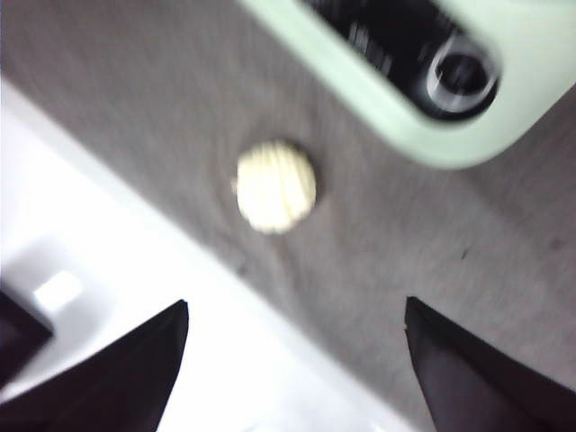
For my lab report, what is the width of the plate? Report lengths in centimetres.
I can't answer that: there isn't a plate in the photo.
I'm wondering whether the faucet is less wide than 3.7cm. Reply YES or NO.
I can't find the faucet in this picture.
need width of the bun
Report lengths in centimetres.
It measures about 5.5cm.
